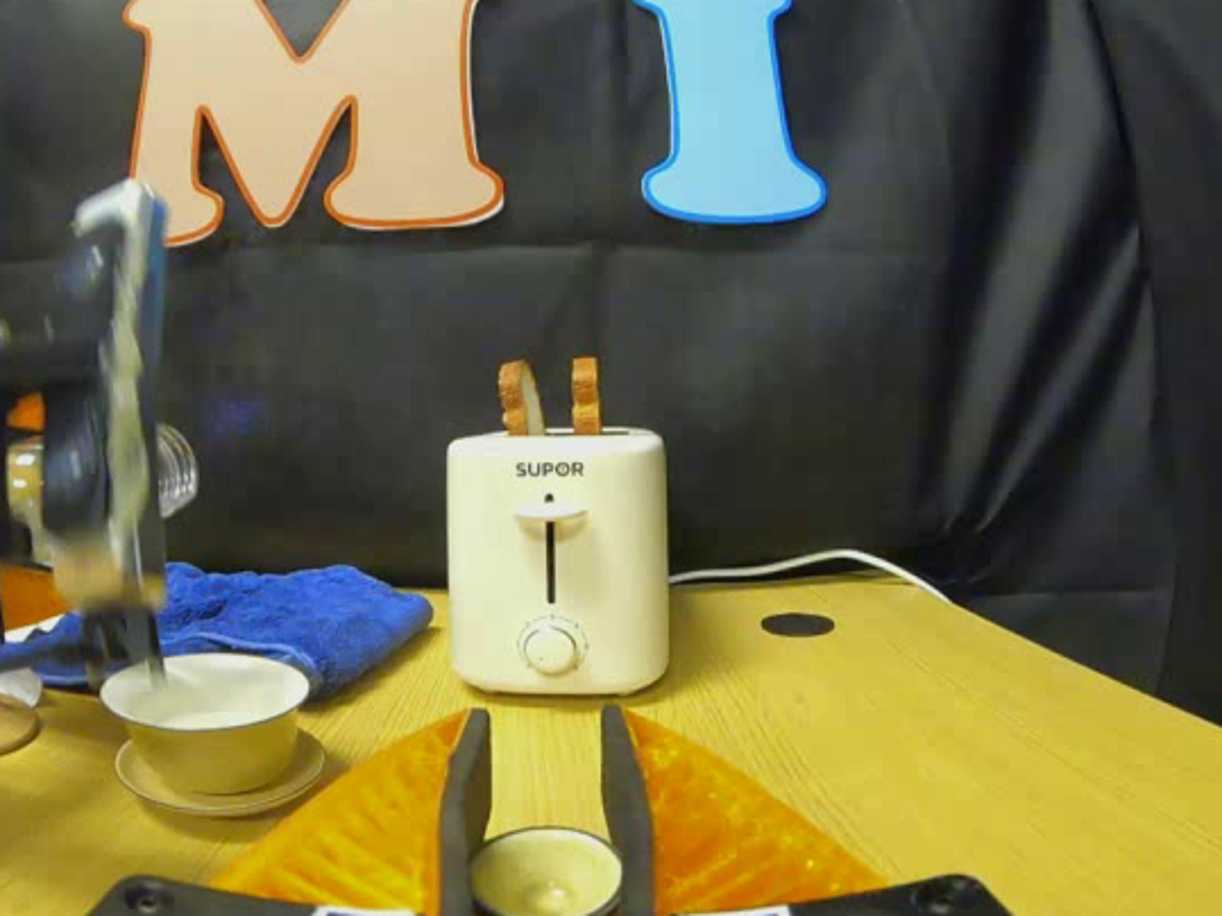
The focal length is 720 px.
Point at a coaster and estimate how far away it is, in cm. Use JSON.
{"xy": [137, 772], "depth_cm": 23.9}
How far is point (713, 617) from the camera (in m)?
0.542
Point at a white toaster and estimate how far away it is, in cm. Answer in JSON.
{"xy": [549, 493], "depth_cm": 38.1}
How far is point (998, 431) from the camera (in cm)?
58.6
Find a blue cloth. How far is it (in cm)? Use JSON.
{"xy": [318, 617], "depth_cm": 41.7}
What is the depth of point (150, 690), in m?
0.251
